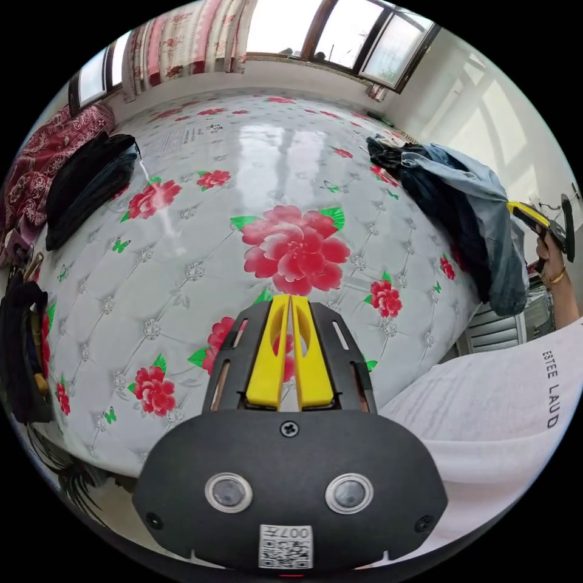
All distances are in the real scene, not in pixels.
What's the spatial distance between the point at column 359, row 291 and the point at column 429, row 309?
29.8 cm
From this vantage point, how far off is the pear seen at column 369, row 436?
No pear visible
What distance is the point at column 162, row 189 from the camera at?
40.3 cm
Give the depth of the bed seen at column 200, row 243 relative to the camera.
37.4 cm
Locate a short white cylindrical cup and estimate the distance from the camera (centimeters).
No short white cylindrical cup in view
